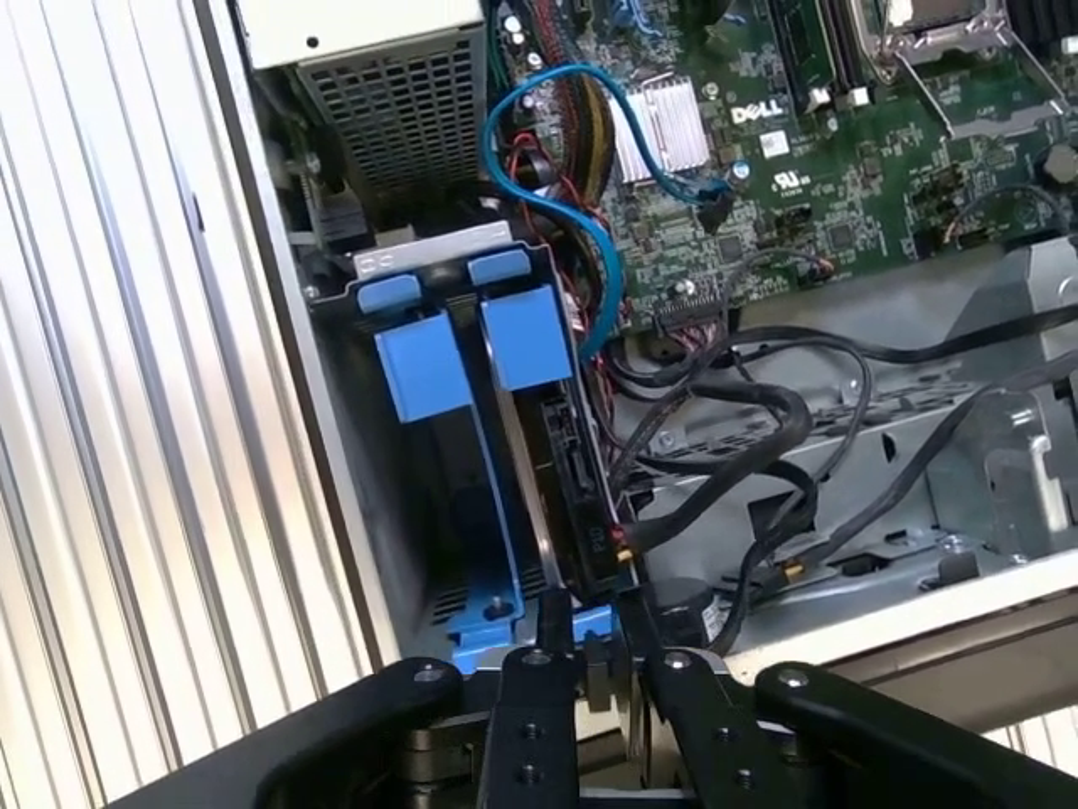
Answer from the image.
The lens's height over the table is 34.8 cm.
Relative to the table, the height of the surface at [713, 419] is 2.1 cm.
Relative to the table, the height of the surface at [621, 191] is 3.3 cm.
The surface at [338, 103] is 14.2 cm above the table.
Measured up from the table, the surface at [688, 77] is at 4.1 cm.
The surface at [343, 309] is 15.5 cm above the table.
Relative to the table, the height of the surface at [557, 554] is 15.5 cm.
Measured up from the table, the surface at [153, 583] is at 0.0 cm.
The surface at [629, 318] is 3.5 cm above the table.
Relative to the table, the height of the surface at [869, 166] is 3.8 cm.
